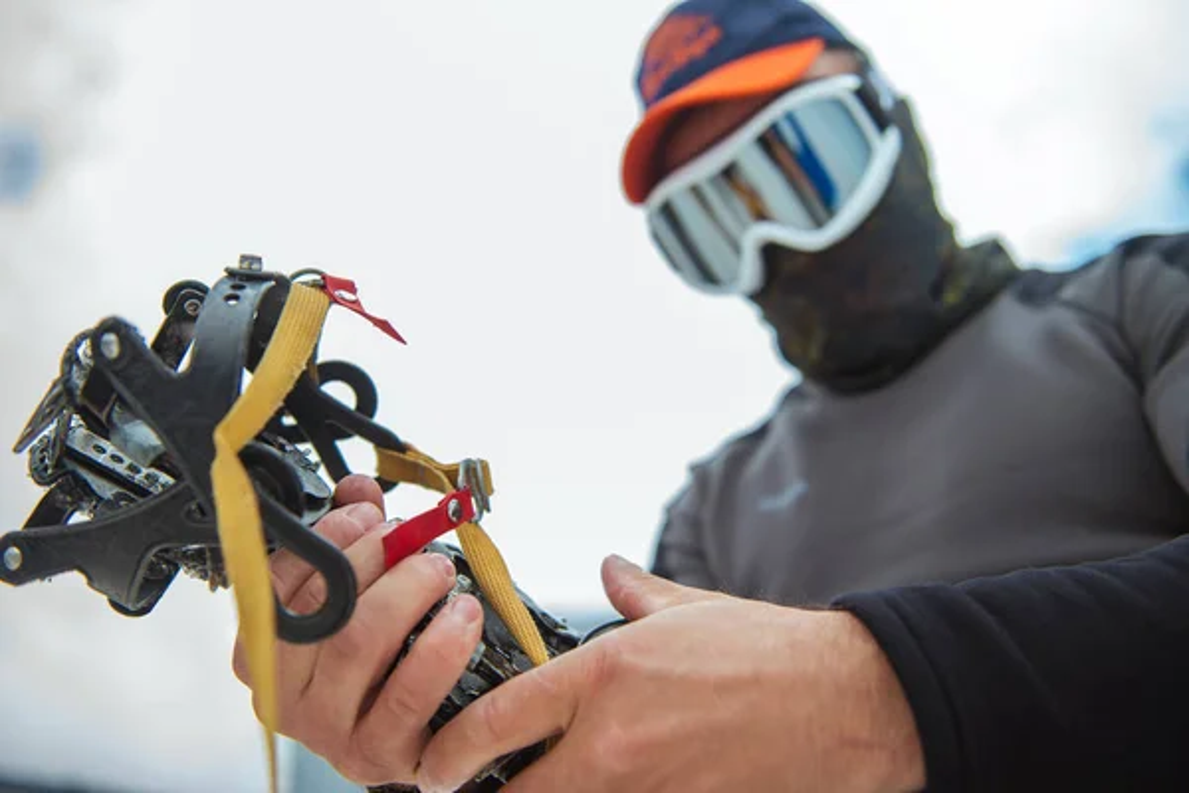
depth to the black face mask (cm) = 88
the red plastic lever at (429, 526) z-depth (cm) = 48
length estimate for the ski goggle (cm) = 18
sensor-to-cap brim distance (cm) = 88
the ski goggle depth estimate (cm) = 90
